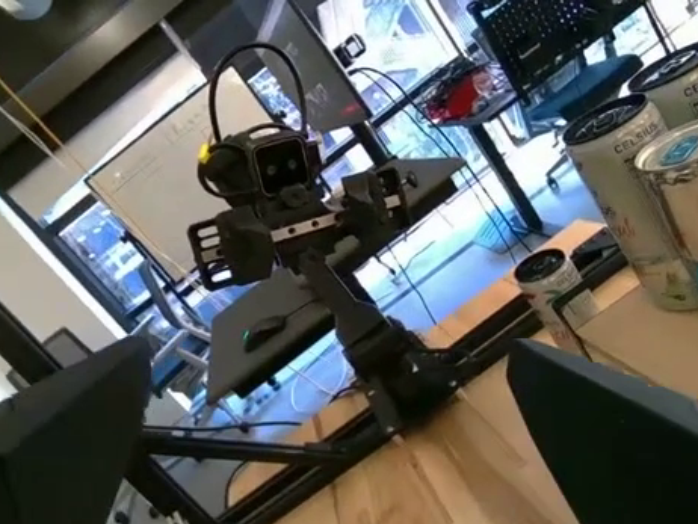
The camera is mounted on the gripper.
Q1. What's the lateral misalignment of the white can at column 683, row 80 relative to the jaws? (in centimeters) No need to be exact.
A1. right: 24

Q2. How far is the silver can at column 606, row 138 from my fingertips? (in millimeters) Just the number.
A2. 300

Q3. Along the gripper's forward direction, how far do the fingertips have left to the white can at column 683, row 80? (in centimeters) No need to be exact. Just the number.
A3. 24

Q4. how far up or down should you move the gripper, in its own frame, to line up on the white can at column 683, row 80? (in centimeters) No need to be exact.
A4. up: 6

